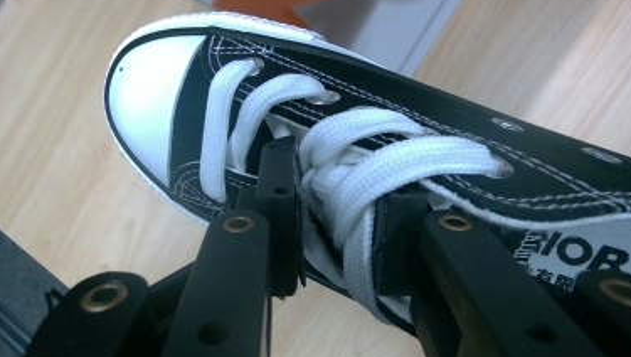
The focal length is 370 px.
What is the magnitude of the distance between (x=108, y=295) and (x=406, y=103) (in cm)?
9.3

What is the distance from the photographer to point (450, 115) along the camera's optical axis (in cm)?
10.8

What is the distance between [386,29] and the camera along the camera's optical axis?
0.959 feet

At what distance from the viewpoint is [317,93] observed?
125mm

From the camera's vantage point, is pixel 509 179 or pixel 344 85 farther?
pixel 344 85

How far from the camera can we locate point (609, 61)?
0.276 metres

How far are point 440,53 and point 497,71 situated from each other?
45 millimetres

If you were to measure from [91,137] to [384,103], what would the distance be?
0.319m

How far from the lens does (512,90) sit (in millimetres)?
284

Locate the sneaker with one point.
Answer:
(196,101)

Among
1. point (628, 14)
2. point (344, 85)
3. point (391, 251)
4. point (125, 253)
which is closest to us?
point (391, 251)

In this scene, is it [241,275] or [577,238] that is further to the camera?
[577,238]

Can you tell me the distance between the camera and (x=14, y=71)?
1.144 feet

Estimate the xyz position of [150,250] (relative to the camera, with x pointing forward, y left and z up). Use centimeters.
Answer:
(32.3, 14.9, -6.5)

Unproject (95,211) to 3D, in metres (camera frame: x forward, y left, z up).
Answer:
(0.332, 0.207, -0.031)

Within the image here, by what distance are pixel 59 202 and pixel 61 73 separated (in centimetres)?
12.5

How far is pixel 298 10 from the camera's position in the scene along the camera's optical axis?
11.90 inches

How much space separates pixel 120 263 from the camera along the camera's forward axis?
0.327 m
